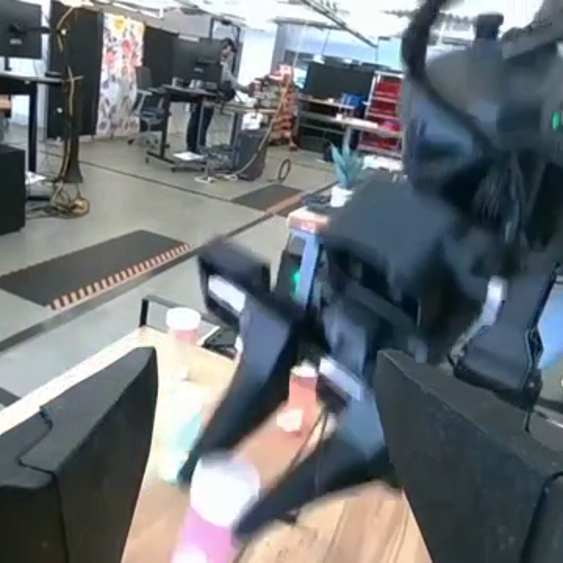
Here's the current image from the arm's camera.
is the pink bottle seen at <224, 490> on the gripper's right side
no
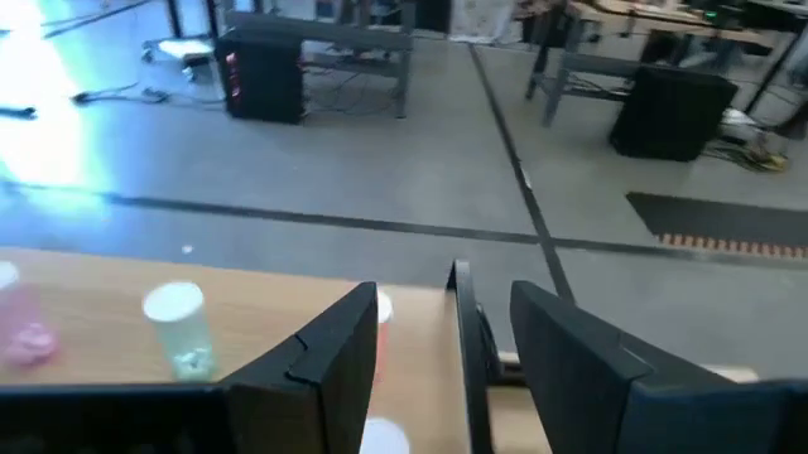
is the pink bottle seen at <29, 344> on the gripper's right side
no
